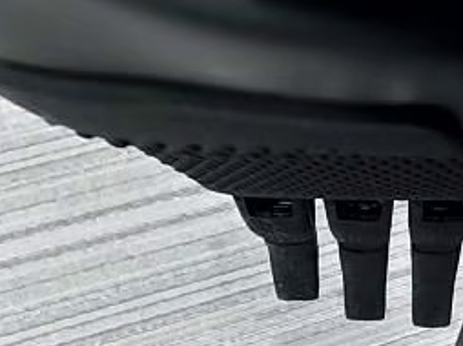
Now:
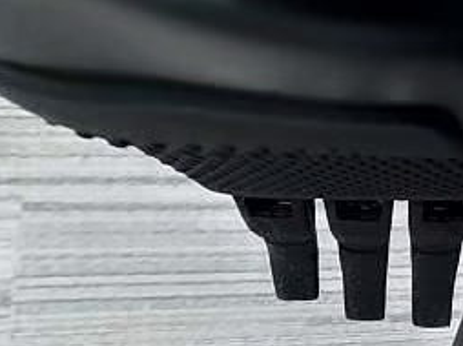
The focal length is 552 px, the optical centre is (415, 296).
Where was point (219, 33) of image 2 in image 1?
on the gripper
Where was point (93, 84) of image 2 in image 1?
on the gripper
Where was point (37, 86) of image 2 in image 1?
on the gripper
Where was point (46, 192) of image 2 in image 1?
out of view
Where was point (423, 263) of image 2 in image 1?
on the gripper
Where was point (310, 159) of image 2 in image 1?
on the gripper
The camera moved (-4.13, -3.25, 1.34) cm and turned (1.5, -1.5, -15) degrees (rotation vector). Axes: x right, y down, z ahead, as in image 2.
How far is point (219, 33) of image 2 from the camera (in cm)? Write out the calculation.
Same point in image 1: it moves with the camera, so can't triangulate
Depth ~ 5.3 cm
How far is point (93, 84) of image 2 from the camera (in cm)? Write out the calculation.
Same point in image 1: it moves with the camera, so can't triangulate
Depth ~ 5.8 cm
